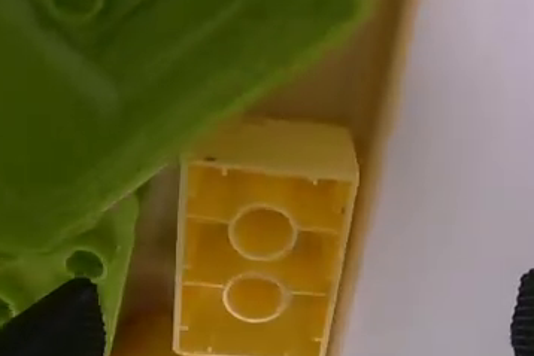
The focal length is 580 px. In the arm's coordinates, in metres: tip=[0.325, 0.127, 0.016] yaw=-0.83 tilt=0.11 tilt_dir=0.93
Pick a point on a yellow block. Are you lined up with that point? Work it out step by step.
Yellow block: pixel (263, 245)
Going straight down, the gripper lands at: (307, 233)
Offset right in the image ≈ -0.008 m
Offset up in the image ≈ -0.003 m
Image right, in the arm's axes = (cos(yaw), sin(yaw)) = (cos(-0.83), sin(-0.83)) = (0.675, -0.738)
Image up, in the arm's axes = (-sin(yaw), cos(yaw)) = (0.738, 0.675)
Move = offset right × image right + offset up × image up = -0.008 × (0.675, -0.738) + (-0.003) × (0.738, 0.675) = (-0.008, 0.004) m
New position = tip + move = (0.325, 0.127) + (-0.008, 0.004) = (0.317, 0.131) m
Length of the move = √((-0.008)² + 0.004²) = 0.009 m
Lined up (within 0.02 m)? 0.009 < 0.02, so yes
